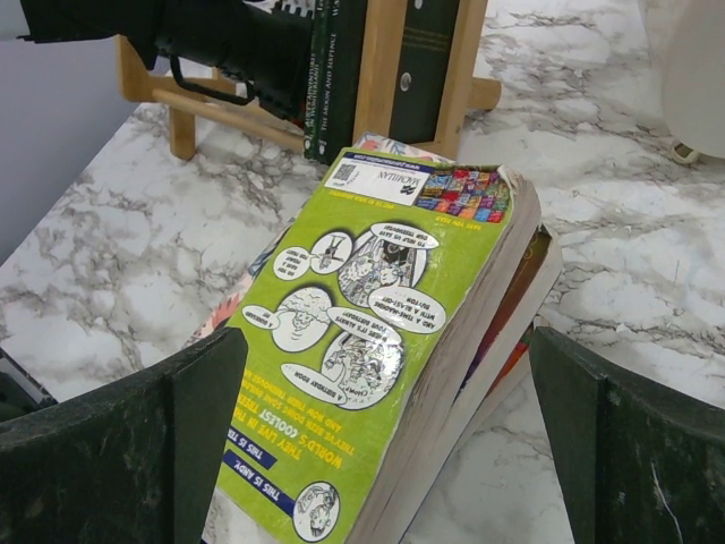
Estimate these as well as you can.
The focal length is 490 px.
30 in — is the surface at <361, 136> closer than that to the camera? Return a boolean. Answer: True
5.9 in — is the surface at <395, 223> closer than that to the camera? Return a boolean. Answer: False
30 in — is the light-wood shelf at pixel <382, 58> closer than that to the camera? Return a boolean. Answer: True
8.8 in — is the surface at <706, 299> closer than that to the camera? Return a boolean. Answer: False
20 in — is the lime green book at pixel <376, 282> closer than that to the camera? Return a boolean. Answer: True
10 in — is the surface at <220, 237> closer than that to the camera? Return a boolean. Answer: False
